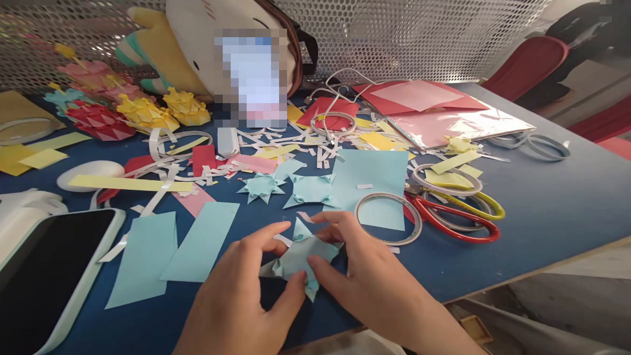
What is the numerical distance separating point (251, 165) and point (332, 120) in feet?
0.671

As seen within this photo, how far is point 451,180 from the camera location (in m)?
0.260

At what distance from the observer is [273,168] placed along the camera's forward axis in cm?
26.2

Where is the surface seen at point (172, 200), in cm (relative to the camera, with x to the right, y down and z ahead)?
(-18.8, 4.0, 22.3)

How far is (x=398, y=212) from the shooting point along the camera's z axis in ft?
0.719

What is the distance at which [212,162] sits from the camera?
0.263 m

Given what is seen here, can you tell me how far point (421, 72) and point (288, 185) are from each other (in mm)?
581

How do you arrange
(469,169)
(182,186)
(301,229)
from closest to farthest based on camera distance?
(301,229)
(182,186)
(469,169)

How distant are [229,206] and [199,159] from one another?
12.1 centimetres

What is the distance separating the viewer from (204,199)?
0.225 metres

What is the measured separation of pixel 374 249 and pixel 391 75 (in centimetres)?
58.9

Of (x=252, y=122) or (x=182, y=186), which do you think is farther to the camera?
(x=252, y=122)

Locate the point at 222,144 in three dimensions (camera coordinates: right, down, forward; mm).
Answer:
(-148, -68, 269)

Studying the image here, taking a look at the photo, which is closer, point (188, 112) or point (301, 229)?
point (301, 229)

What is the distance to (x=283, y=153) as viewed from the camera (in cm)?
28.0

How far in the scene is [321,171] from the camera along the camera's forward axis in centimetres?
26.4

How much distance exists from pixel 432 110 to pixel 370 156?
0.892ft

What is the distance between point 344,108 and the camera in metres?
0.377

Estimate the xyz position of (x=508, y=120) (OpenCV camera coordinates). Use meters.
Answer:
(0.442, -0.174, 0.373)

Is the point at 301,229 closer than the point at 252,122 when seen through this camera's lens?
Yes

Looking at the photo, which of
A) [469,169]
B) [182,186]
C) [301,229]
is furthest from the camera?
[469,169]

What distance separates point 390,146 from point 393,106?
159mm

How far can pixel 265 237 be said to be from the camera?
0.122 meters
